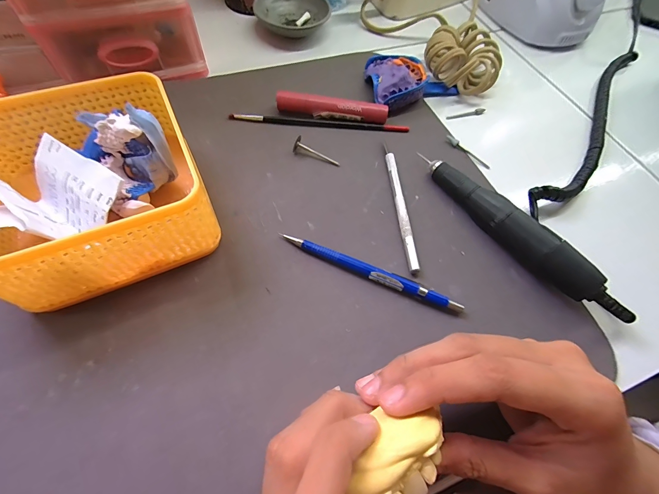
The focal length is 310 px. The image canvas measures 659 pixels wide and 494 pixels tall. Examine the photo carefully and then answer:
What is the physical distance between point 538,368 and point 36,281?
0.254 m

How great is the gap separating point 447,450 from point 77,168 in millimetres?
260

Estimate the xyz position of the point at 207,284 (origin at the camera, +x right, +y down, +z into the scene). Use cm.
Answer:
(-8.6, 2.6, 21.9)

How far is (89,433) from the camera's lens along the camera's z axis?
0.574 ft

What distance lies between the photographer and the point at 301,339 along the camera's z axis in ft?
0.670

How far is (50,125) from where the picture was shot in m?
0.227

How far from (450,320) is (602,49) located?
1.630 ft

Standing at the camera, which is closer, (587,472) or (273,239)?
(587,472)

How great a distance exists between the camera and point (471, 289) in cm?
23.0

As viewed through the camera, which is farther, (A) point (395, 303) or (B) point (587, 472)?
(A) point (395, 303)

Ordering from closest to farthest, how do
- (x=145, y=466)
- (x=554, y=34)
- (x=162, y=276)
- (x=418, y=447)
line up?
(x=418, y=447)
(x=145, y=466)
(x=162, y=276)
(x=554, y=34)

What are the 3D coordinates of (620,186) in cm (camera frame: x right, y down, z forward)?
(30.8, -6.4, 33.1)

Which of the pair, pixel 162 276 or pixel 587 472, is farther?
pixel 162 276

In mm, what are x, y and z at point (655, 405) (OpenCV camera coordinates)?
(1085, 529, 1041)

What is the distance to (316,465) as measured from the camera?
0.336ft

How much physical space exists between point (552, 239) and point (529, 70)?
287 mm

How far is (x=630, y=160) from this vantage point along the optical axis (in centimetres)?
31.4

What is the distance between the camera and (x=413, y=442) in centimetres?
11.5

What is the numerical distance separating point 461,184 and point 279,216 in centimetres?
14.8

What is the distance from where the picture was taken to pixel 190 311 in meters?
0.209

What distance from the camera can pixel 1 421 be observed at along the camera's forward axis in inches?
6.88

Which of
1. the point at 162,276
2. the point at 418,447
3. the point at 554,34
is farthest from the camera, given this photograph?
the point at 554,34

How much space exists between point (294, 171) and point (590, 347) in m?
0.258
